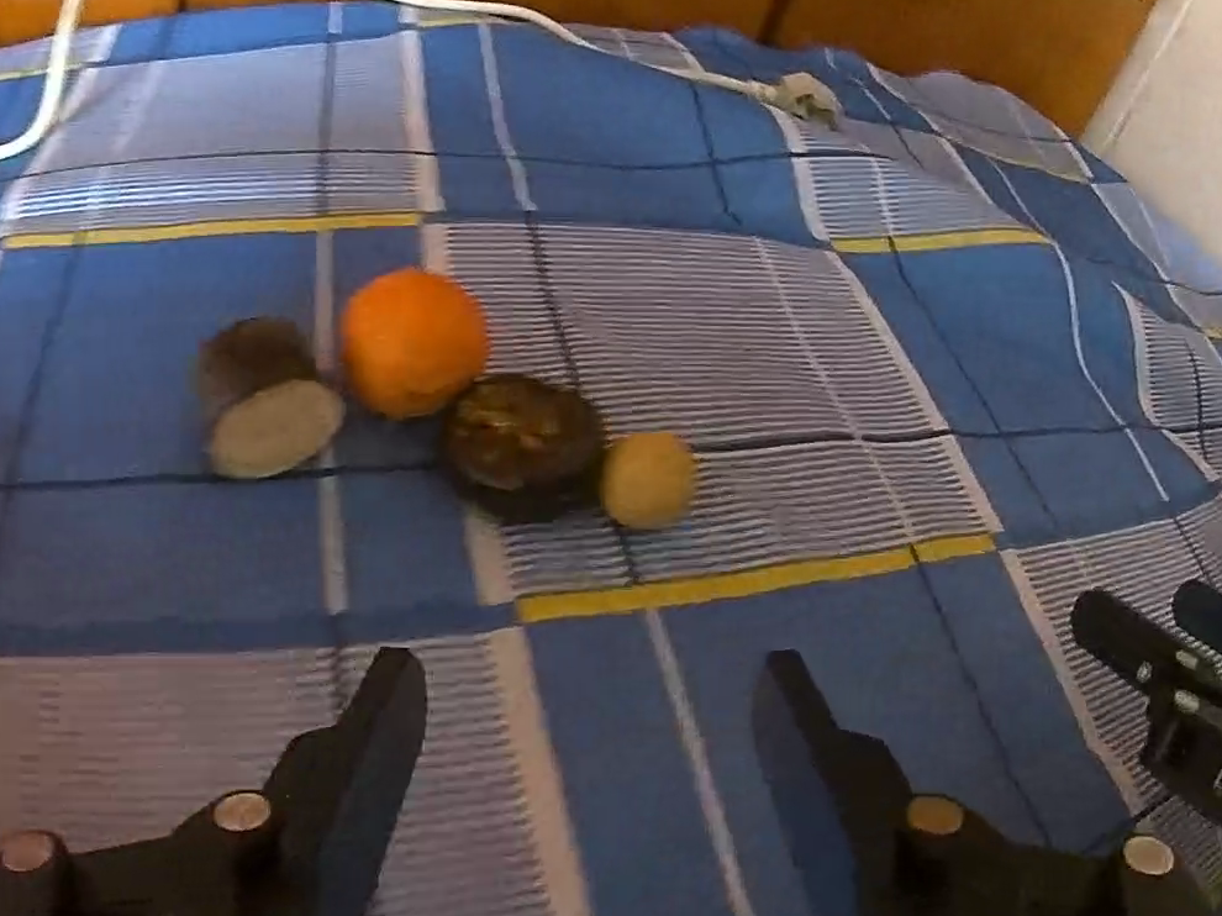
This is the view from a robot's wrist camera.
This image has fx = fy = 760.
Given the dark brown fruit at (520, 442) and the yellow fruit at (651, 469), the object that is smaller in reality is the yellow fruit.
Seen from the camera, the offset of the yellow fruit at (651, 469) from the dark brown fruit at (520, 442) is 33 millimetres to the right, 7 millimetres down and 5 millimetres forward.
